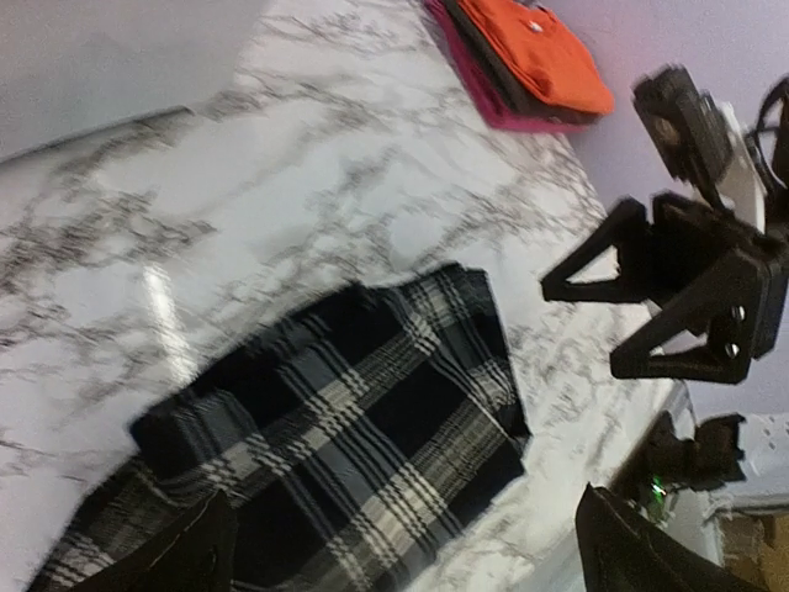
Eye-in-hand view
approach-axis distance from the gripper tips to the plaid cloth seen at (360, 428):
12 centimetres.
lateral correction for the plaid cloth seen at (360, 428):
Left.
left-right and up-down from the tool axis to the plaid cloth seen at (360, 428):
3 centimetres left, then 8 centimetres down.
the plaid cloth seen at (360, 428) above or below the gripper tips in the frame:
Above.
